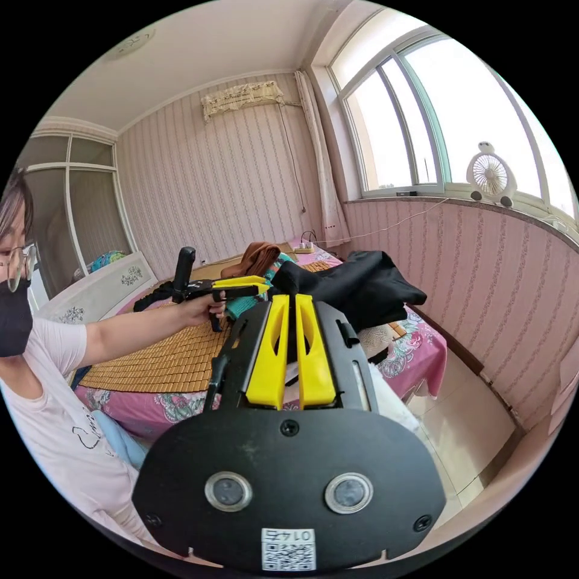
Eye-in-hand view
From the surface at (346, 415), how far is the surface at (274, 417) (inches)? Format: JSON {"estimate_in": 0.9}
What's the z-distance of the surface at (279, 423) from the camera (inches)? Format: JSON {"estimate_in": 1.8}
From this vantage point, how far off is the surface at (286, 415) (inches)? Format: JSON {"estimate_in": 1.9}
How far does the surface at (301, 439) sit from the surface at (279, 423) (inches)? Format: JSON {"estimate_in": 0.3}
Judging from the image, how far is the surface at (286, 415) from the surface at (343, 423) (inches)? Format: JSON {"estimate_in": 0.7}
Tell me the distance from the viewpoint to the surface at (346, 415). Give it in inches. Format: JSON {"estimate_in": 1.8}
